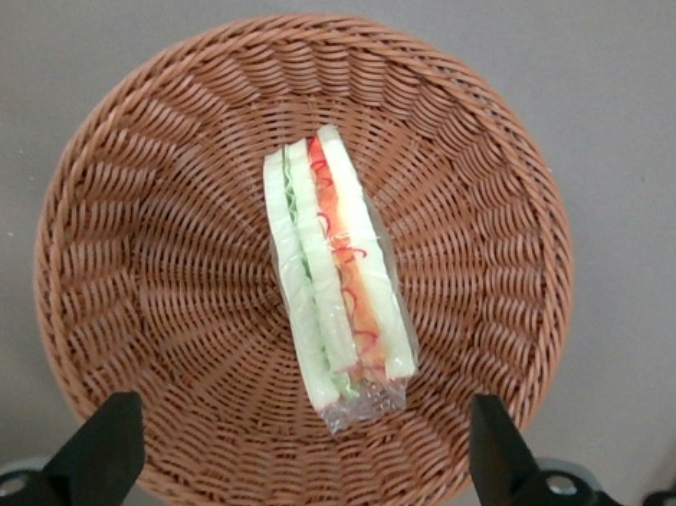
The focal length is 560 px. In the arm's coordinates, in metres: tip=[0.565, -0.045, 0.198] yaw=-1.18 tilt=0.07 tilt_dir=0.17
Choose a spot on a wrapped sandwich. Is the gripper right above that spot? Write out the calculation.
Wrapped sandwich: pixel (332, 269)
Where the gripper would land: (319, 329)
Offset right in the image: about 0.006 m
Offset up in the image: about 0.023 m
Image right, in the arm's axes = (cos(yaw), sin(yaw)) = (cos(-1.18), sin(-1.18)) = (0.381, -0.925)
Image up, in the arm's axes = (-sin(yaw), cos(yaw)) = (0.925, 0.381)
Move = offset right * image right + offset up * image up = 0.006 * (0.381, -0.925) + 0.023 * (0.925, 0.381) = (0.024, 0.003) m
New position = tip + move = (0.565, -0.045) + (0.024, 0.003) = (0.589, -0.042) m
Length of the move = sqrt(0.024^2 + 0.003^2) = 0.024 m
Lined up (within 0.02 m)? 0.024 >= 0.02, so no
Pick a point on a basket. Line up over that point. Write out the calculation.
Basket: pixel (148, 260)
Where the gripper would land: (319, 329)
Offset right in the image: about -0.108 m
Offset up in the image: about 0.014 m
Image right, in the arm's axes = (cos(yaw), sin(yaw)) = (cos(-1.18), sin(-1.18)) = (0.381, -0.925)
Image up, in the arm's axes = (-sin(yaw), cos(yaw)) = (0.925, 0.381)
Move = offset right * image right + offset up * image up = -0.108 * (0.381, -0.925) + 0.014 * (0.925, 0.381) = (-0.028, 0.105) m
New position = tip + move = (0.565, -0.045) + (-0.028, 0.105) = (0.537, 0.060) m
Length of the move = sqrt((-0.028)^2 + 0.105^2) = 0.109 m
Lined up already (within 0.02 m)? 0.109 >= 0.02, so no
